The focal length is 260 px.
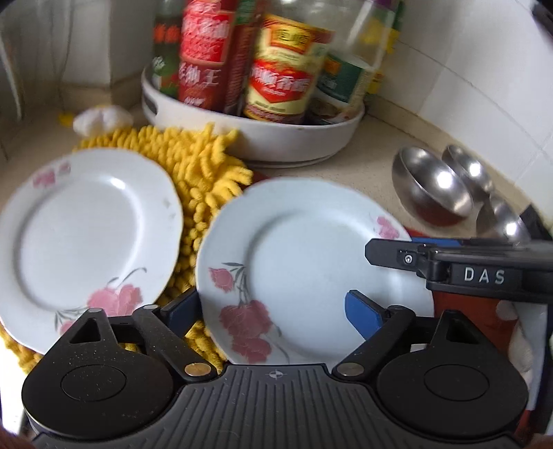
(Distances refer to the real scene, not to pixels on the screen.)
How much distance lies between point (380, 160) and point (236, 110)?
21.8cm

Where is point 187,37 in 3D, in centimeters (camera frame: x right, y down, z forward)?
(-7.2, -15.9, 15.8)

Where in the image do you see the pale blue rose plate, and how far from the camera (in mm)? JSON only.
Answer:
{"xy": [311, 273], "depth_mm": 167}

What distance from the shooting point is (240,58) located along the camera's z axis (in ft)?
0.595

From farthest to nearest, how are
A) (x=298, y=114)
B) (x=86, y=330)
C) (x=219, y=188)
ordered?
(x=298, y=114), (x=219, y=188), (x=86, y=330)

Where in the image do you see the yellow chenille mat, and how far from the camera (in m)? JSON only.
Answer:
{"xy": [197, 173], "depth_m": 0.192}

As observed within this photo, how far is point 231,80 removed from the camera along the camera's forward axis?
0.196m

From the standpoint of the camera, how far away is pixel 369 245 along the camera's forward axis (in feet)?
0.541

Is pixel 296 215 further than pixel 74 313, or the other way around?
pixel 296 215

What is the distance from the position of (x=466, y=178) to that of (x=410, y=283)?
260 millimetres

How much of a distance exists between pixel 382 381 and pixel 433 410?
17 mm

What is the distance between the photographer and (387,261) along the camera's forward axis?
0.497ft

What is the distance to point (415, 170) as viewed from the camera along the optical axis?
0.282 meters

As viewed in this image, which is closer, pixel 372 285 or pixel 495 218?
pixel 372 285

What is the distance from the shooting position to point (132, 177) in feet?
0.599

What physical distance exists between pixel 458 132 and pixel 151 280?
578 mm

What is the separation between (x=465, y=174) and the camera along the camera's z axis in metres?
0.301

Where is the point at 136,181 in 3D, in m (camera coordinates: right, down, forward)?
(-0.110, -0.040, 0.181)

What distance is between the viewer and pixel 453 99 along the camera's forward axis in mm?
365
